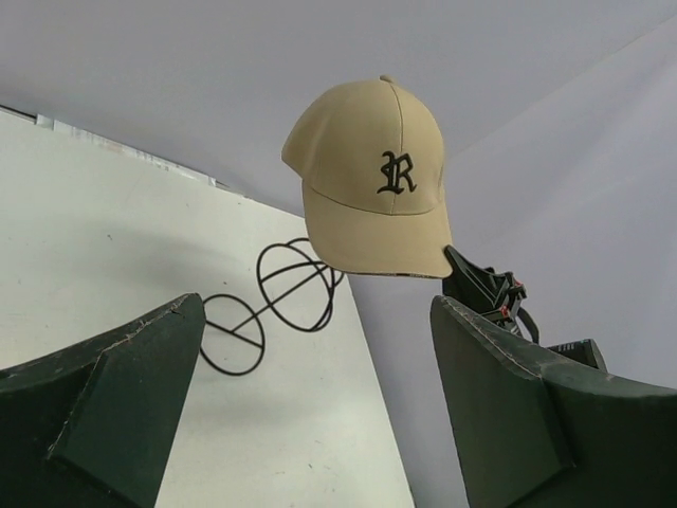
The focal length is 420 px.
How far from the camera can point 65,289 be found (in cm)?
53.9

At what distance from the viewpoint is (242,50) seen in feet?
2.046

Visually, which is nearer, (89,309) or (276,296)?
(89,309)

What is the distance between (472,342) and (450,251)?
1.136ft

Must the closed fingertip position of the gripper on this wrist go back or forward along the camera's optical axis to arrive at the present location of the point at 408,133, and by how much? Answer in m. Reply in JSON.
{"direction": "forward", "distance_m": 0.284}

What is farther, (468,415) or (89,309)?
(89,309)

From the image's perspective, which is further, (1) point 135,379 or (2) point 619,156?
(2) point 619,156

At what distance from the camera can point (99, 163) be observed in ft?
2.190

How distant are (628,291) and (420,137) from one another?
550 mm

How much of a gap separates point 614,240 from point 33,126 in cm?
98.5

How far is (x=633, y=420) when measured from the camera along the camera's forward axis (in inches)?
1.91

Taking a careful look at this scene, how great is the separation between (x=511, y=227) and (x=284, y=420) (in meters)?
0.602

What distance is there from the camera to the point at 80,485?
0.263 ft

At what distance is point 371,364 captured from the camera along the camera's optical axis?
38.43 inches

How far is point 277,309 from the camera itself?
0.822 m

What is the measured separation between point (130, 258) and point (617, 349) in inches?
32.67

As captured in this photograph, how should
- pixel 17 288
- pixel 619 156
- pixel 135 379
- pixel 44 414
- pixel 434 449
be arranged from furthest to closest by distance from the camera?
1. pixel 434 449
2. pixel 619 156
3. pixel 17 288
4. pixel 135 379
5. pixel 44 414

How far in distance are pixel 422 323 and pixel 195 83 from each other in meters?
0.685

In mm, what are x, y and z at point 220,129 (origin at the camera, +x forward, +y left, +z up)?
(761, 202, 236)

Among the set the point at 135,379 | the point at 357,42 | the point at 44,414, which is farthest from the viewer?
the point at 357,42

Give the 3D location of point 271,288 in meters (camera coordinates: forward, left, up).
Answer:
(0.834, 0.119, -0.061)

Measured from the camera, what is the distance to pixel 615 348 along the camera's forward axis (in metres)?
0.724

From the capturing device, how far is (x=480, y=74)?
0.778 m

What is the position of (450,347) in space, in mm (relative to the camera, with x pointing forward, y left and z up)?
(126, -36, -27)

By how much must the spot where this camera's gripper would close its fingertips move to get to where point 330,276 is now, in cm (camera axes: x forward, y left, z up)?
(83.8, -0.5, -2.8)

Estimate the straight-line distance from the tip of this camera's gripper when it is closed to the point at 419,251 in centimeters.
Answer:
29.6

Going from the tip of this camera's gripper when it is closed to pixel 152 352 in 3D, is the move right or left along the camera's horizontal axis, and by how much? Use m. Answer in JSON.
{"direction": "left", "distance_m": 0.042}
